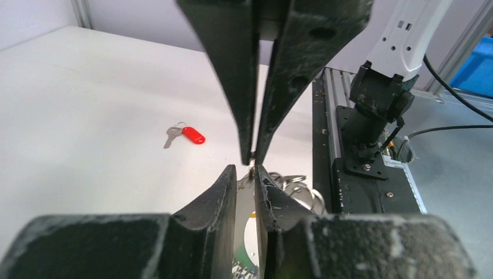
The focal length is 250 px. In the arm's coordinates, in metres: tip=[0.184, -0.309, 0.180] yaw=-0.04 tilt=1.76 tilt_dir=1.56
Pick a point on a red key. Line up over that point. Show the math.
Red key: pixel (190, 133)
Where the gripper would land: (244, 170)
Gap right in the picture ~ -0.076 m
Gap up in the picture ~ 0.232 m
Picture right, in the arm's axes = (cos(yaw), sin(yaw)) = (cos(-0.04), sin(-0.04)) = (0.999, -0.040)
Picture up, in the arm's axes = (-sin(yaw), cos(yaw)) = (0.040, 0.999)
Move = gap right * picture right + gap up * picture up = -0.076 * (0.999, -0.040) + 0.232 * (0.040, 0.999) = (-0.067, 0.235) m
Goal = tip + move = (0.184, -0.309) + (-0.067, 0.235) = (0.117, -0.074) m
Distance to move = sqrt((-0.067)**2 + 0.235**2) = 0.244 m
Lined up before the move (within 0.02 m)? 0.244 >= 0.02, so no
